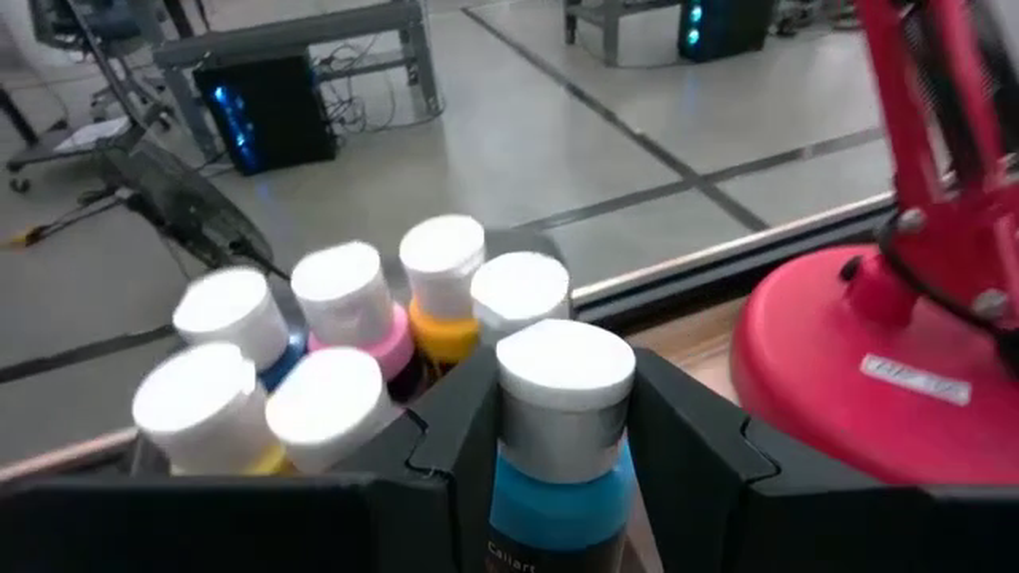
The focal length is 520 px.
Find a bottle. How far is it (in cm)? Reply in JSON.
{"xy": [355, 317], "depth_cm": 15.0}
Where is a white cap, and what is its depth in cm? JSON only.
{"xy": [228, 311], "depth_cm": 14.4}
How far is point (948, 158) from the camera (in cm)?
17.6
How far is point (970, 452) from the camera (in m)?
0.171
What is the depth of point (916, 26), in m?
0.171
